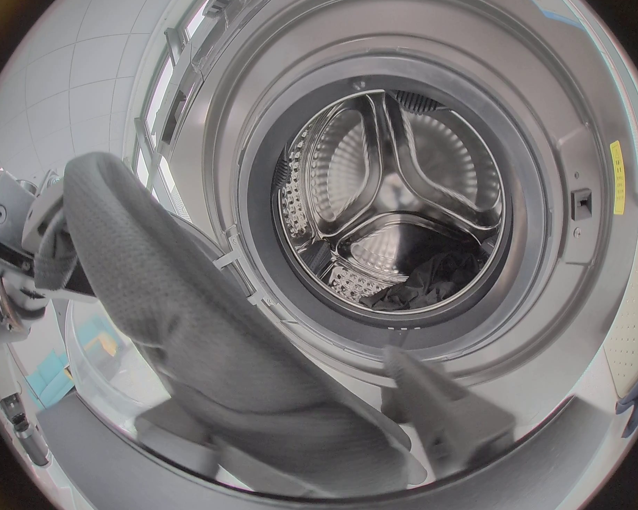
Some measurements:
how far away is point x=290, y=325 from the camera in this shot
Options: 16.3 cm | 29.8 cm | 8.9 cm
-> 29.8 cm
how far away is point x=226, y=118 from the camera in this shot
Options: 5.5 cm | 11.2 cm | 7.8 cm | 15.9 cm
-> 15.9 cm
how far away is point x=431, y=224 from the camera in this shot
Options: 36.3 cm | 11.8 cm | 63.7 cm | 20.7 cm
-> 36.3 cm
how far away is point x=234, y=127 from the camera in this shot
Options: 16.3 cm | 8.1 cm
-> 16.3 cm
